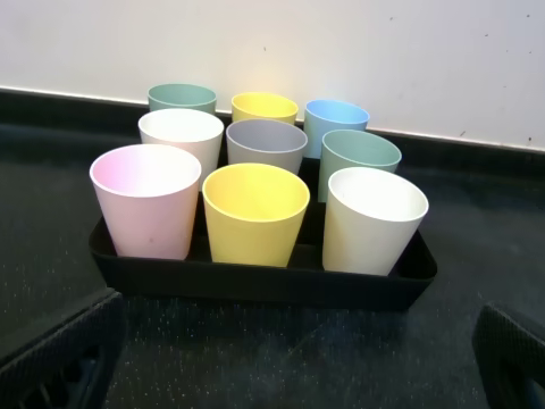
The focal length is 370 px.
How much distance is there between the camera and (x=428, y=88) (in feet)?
1.574

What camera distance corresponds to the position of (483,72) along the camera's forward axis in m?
0.470

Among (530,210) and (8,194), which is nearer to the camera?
(8,194)

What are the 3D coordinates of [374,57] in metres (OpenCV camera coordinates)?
(0.128, -0.185, 0.460)

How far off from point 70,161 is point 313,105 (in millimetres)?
311

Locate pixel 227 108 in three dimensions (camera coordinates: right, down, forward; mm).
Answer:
(-61, -132, 507)

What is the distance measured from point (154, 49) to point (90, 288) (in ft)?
1.053

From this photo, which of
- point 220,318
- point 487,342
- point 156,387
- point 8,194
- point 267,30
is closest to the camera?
point 487,342

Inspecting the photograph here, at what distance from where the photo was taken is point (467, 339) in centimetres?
28.4

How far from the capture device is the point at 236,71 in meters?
0.480

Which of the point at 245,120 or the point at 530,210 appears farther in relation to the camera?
the point at 530,210

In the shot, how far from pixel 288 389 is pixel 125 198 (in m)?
0.164

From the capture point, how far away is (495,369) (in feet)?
0.260

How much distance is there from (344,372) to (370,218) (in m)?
0.108

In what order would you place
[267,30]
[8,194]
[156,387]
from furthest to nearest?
[267,30] > [8,194] > [156,387]

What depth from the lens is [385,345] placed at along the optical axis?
0.889ft

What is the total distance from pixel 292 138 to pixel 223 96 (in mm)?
157

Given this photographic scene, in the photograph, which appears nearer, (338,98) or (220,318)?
(220,318)

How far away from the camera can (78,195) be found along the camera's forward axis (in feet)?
1.296

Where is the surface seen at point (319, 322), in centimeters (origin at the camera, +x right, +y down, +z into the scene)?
(3.7, 9.1, 28.4)

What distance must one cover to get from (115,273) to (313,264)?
0.167 metres

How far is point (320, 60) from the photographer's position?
0.466 m

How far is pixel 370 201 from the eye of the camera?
12.96 inches
